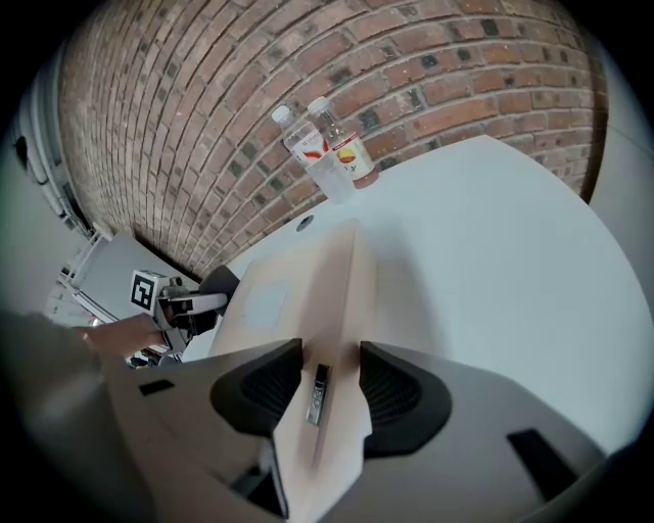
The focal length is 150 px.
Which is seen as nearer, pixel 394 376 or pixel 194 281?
pixel 394 376

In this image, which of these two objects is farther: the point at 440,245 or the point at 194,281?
the point at 194,281

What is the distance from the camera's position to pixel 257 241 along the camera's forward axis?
1.998ft

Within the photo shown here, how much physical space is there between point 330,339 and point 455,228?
18.0 cm

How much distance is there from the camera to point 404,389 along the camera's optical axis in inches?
2.40

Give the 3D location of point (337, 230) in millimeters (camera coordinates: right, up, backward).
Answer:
(8, 35, -153)

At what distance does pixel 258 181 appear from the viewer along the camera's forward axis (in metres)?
0.396

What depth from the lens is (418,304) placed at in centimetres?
13.6

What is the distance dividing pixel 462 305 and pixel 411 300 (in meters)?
0.048

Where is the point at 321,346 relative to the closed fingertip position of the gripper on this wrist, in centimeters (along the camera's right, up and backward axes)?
(0.1, -0.8, 0.0)

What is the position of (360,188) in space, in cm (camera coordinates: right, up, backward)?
(6.9, 17.1, -31.9)

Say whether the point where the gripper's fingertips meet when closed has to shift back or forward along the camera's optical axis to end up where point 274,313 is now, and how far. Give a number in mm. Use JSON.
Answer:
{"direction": "forward", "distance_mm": 34}

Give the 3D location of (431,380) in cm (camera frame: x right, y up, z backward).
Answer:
(4.7, -5.3, -5.3)

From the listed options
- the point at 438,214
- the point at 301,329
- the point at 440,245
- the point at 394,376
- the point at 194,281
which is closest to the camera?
the point at 394,376

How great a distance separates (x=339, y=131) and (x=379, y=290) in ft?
0.974

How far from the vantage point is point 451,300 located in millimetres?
118

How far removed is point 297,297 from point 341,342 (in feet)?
0.183

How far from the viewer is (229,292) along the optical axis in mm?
251

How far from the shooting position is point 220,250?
0.700 metres

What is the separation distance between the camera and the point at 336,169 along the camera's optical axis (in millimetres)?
280

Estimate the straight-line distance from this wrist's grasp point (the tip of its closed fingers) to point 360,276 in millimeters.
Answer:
62

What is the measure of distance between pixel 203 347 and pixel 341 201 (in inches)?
24.91

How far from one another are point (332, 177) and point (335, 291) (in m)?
0.260

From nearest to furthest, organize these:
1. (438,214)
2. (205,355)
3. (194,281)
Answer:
(438,214)
(205,355)
(194,281)

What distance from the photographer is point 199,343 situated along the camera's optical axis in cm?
45.3

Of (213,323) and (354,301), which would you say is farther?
(213,323)

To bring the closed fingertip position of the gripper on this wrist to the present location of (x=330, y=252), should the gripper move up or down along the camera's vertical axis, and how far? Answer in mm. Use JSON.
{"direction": "up", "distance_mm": 65}
